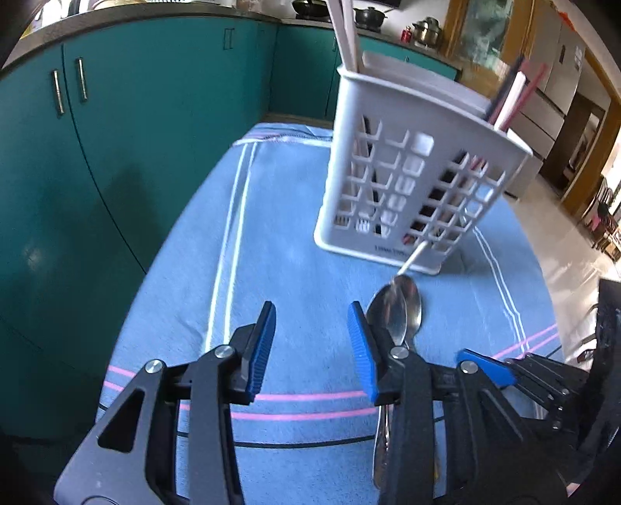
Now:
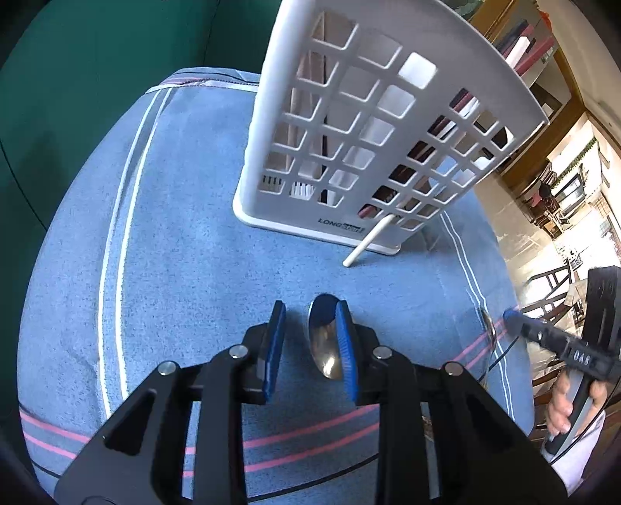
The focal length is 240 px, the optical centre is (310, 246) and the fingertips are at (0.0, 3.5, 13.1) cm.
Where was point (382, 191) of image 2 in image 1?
[416, 224]
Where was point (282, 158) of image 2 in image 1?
[348, 203]
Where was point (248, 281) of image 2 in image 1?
[325, 287]
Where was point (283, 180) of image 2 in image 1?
[349, 218]
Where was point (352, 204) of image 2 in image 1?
[397, 235]
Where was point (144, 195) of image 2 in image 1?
[248, 226]
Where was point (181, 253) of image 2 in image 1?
[278, 265]
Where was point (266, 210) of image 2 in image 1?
[338, 240]
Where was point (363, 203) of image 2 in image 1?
[404, 233]
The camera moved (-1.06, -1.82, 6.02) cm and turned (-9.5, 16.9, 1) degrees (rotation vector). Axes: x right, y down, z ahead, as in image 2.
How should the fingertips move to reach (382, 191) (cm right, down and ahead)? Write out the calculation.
Same point in image 1: (416, 224)
Lens distortion: too large to triangulate
Estimated depth ≈ 13.2 cm
Right of the camera ≈ 4.2 cm
Down from the camera ≈ -3.2 cm
Offset = (right, down, depth) − fingertips = (4.2, -3.2, 13.2) − (0.0, 3.5, 13.1) = (4.2, -6.7, 0.1) cm
Between the fingers? no
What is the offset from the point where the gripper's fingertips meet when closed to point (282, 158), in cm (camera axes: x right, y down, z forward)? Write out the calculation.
Same point in image 1: (348, 203)
Lens distortion: small
Corrected for the turn = (348, 203) rotated by (9.5, -16.9, -1) degrees = (275, 160)
Shift in x = 275 − 282 = -7 px, too small to triangulate
Estimated depth ≈ 11.6 cm
Right of the camera ≈ -1.4 cm
Down from the camera ≈ -4.5 cm
Offset = (right, down, depth) − fingertips = (-1.4, -4.5, 11.6) − (0.0, 3.5, 13.1) = (-1.4, -8.0, -1.5) cm
Between the fingers? no
